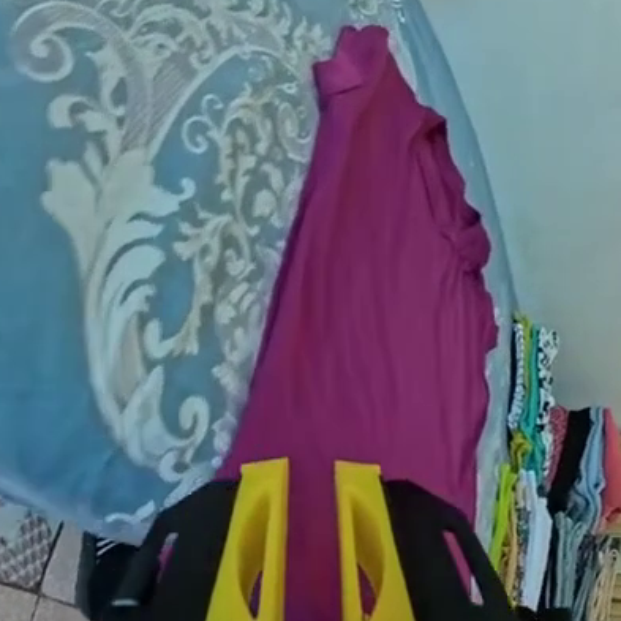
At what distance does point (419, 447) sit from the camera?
1.712 feet

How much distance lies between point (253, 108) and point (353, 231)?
164 mm

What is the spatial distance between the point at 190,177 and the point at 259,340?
108 mm

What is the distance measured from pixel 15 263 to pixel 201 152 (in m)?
0.135

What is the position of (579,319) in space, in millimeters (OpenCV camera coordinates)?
(941, -32, 1445)

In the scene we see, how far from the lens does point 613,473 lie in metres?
1.297

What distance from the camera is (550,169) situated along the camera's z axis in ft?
3.634

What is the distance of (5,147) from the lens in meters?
0.164

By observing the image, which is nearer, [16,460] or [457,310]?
[16,460]

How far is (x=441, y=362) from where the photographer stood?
25.01 inches

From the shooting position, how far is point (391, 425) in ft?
1.507

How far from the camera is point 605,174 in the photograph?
3.456 ft

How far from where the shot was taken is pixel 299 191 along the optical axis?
1.204 ft

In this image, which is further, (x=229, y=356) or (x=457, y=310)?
(x=457, y=310)

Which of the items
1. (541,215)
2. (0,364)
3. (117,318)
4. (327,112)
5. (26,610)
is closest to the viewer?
(0,364)

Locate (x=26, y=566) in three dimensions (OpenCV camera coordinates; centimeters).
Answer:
(-49.5, 38.6, 56.9)

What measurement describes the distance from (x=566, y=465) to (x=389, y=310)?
1306 mm

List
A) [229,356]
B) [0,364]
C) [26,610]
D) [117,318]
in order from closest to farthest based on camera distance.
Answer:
[0,364], [117,318], [229,356], [26,610]

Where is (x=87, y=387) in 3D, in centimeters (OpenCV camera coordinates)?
(-9.8, 2.8, 18.1)

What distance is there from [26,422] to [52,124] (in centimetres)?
13.5

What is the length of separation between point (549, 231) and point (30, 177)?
53.42 inches

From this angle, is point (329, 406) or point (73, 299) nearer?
point (73, 299)

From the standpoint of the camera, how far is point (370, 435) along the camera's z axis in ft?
1.363
